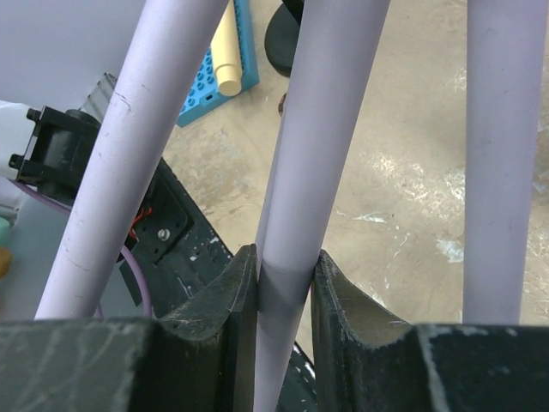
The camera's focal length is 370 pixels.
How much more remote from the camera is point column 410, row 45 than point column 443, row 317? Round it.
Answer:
8 centimetres
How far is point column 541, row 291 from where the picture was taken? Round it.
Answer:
23 centimetres
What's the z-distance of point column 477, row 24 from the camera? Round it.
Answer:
10 centimetres
